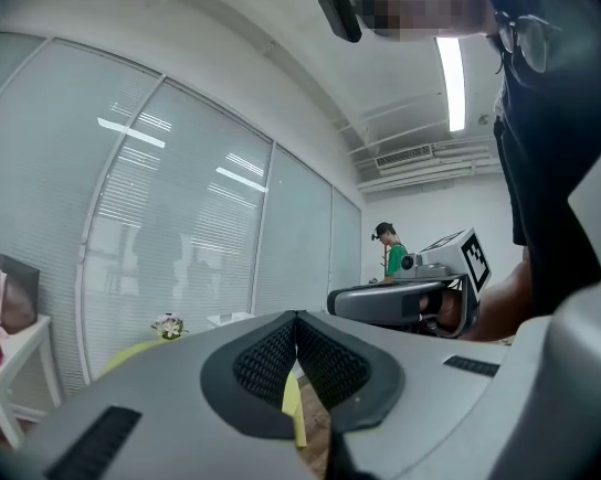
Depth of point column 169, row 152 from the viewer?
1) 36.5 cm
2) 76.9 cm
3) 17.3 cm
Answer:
2
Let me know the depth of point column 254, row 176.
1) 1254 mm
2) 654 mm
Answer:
1
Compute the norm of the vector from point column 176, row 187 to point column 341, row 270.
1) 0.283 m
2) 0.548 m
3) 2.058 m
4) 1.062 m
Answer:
3
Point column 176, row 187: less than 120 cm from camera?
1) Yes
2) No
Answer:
1
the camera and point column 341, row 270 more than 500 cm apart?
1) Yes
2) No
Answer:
2
